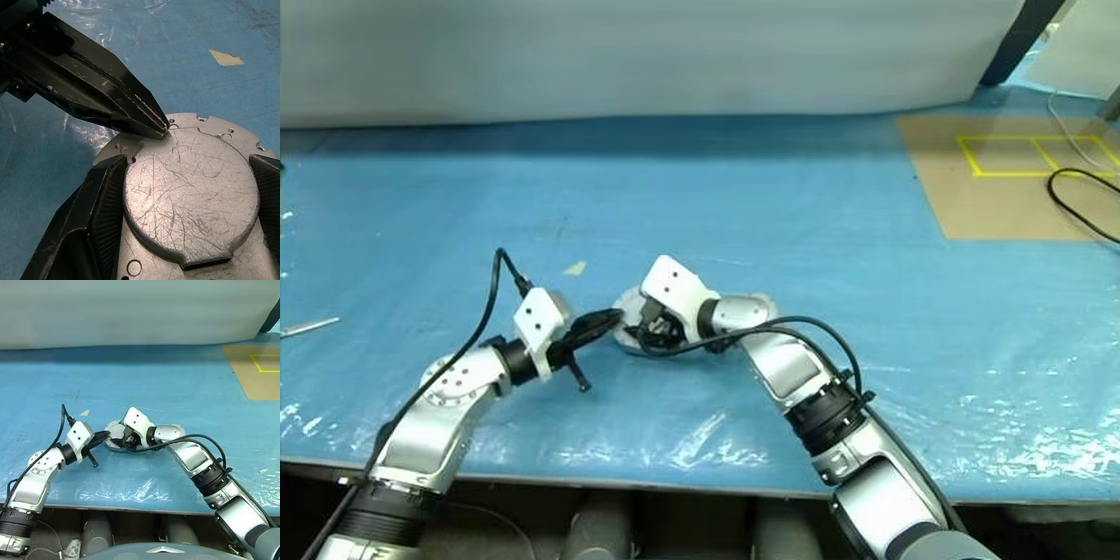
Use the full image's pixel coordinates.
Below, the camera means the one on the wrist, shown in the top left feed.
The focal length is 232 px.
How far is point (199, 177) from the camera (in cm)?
9.2
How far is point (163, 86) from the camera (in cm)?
19.6
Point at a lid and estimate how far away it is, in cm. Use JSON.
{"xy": [190, 192], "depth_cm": 8.8}
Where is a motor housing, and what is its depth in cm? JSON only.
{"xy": [223, 126], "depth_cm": 11.8}
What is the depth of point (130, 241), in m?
0.081
